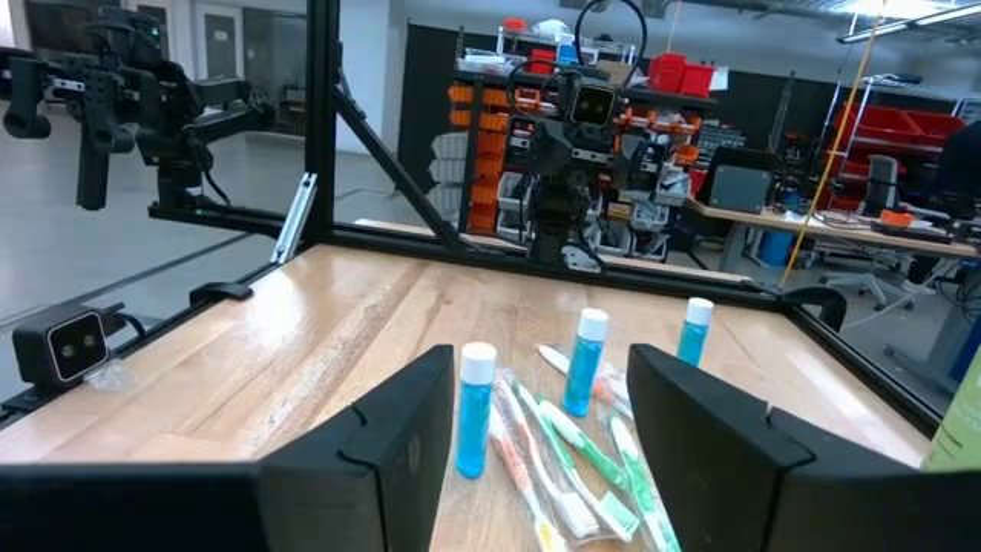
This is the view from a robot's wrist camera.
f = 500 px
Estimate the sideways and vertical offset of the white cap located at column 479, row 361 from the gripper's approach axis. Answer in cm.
left by 2.0 cm, then down by 10.4 cm

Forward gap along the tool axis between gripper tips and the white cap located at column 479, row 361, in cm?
18.0 cm

